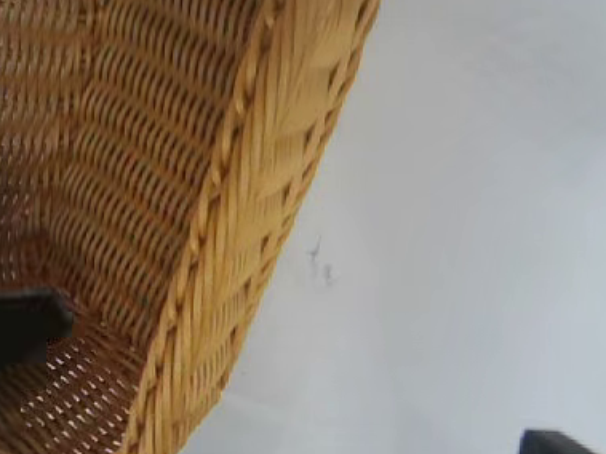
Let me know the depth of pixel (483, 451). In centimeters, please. 28.7
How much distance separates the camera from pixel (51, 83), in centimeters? 34.8
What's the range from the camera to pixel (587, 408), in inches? 10.5
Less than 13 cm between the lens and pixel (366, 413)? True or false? False.
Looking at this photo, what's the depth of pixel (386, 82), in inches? 11.7
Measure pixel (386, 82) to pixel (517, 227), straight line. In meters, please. 0.069
